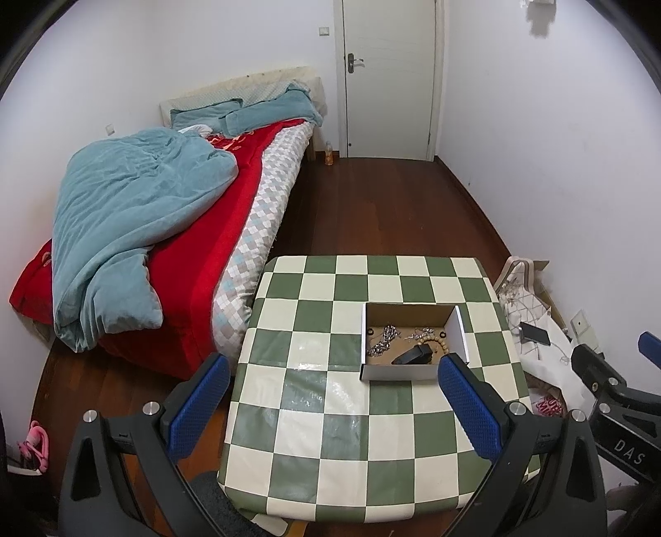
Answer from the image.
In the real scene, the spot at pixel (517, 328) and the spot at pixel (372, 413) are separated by 69.5 cm, point to point.
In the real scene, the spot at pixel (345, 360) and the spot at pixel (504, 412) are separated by 40.1 cm, point to point.
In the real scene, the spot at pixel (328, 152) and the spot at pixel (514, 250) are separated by 171.7 cm, point to point.
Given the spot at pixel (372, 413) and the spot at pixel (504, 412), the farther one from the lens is the spot at pixel (372, 413).
